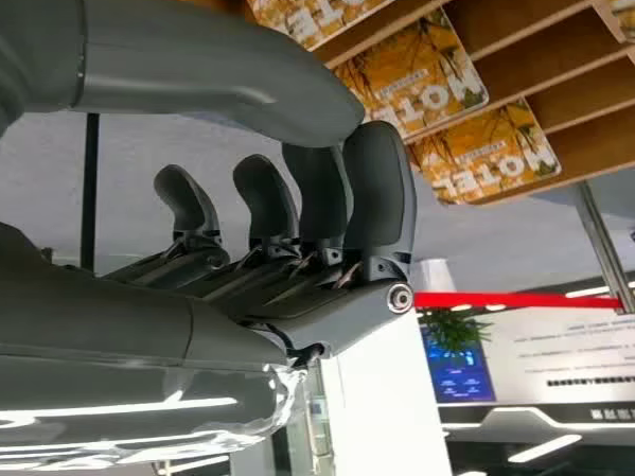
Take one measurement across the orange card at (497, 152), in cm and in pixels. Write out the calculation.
True size ~ 5.8 cm
Edges: (427, 180), (544, 134)
Size in pixels = sqrt((544 - 427)**2 + (180 - 134)**2) = 126 px
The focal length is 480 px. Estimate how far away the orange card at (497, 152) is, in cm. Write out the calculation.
Distance = focal length * true size / size in pixels = 480 * 5.8 / 126 = 22.1 cm
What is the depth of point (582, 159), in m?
0.234
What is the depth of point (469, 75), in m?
0.183
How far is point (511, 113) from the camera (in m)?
0.219
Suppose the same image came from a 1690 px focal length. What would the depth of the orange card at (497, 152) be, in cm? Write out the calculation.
Distance = focal length * true size / size in pixels = 1690 * 5.8 / 126 = 77.8 cm
